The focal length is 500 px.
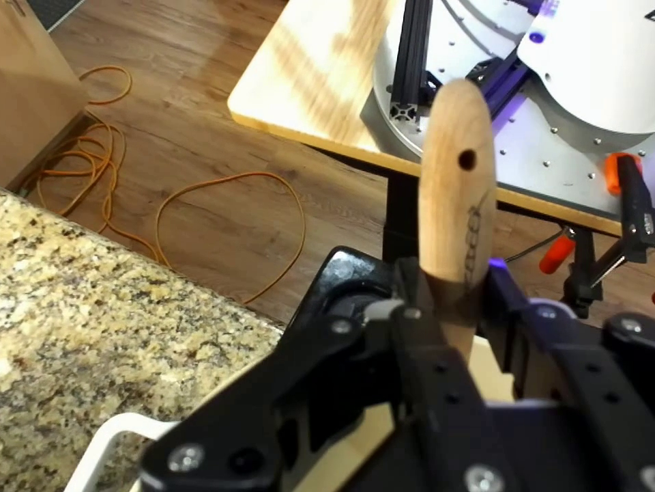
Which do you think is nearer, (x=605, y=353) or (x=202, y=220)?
(x=605, y=353)

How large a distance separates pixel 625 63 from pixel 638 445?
15.72 inches

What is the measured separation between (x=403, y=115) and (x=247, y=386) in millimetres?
400

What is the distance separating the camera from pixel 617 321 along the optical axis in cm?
11.8

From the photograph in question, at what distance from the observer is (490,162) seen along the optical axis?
0.138 meters

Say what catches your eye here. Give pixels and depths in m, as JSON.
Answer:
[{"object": "side handle", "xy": [108, 443], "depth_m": 0.238}]

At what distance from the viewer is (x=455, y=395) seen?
0.088m

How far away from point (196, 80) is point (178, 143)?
0.864ft

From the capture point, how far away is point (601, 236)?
1.587 ft

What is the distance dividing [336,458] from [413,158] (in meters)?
0.272

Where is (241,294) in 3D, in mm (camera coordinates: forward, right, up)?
(1381, -233, -131)

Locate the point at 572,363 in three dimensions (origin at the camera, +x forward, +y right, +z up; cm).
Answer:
(9.6, 4.8, -2.3)

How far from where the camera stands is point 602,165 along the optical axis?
43.3 cm

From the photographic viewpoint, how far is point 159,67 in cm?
178.1

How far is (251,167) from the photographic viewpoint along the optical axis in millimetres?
1570

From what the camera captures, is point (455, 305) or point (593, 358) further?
point (455, 305)

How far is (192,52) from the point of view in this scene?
1.808 m

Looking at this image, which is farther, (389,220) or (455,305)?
(389,220)
